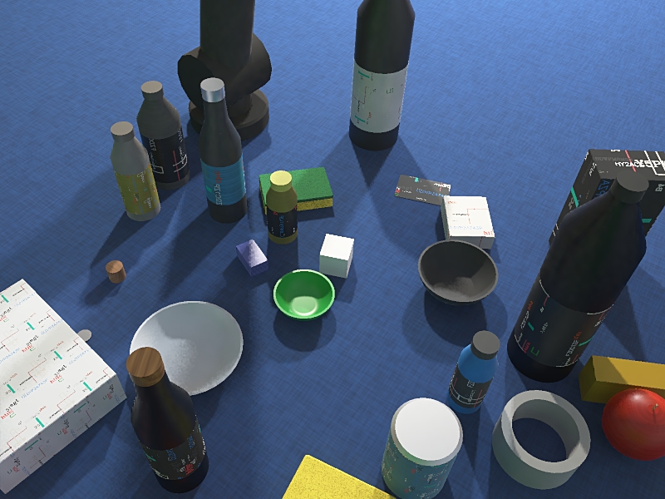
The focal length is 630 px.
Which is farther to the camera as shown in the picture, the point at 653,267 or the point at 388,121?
the point at 388,121

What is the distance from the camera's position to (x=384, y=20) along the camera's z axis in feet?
3.011

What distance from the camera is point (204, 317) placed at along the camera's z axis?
83.8 centimetres

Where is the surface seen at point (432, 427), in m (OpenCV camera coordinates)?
(0.103, 0.183, 0.643)

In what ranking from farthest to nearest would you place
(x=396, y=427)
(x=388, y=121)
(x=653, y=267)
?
(x=388, y=121)
(x=653, y=267)
(x=396, y=427)

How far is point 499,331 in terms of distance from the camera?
2.811 feet

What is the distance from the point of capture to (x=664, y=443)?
2.283 ft

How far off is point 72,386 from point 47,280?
229 millimetres

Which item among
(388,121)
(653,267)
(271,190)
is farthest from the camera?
(388,121)

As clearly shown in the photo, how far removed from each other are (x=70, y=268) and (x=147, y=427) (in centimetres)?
40.0

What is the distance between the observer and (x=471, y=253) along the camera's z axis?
91.0 cm

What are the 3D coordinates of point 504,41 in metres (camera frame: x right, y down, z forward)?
(0.369, -0.448, 1.350)

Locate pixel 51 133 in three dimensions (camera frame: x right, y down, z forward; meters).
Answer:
(-0.491, -0.202, 1.096)

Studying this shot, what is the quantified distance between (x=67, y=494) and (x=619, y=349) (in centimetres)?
70.8

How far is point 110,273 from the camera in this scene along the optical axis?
87.1 cm

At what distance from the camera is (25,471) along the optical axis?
2.286 ft

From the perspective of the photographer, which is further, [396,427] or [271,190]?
[271,190]

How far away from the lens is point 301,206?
98.6 centimetres

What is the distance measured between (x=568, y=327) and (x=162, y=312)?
0.505 metres

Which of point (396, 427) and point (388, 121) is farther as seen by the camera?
point (388, 121)

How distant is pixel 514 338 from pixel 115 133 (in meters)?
0.598

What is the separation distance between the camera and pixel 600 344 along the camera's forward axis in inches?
33.40

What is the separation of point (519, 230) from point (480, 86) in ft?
1.271
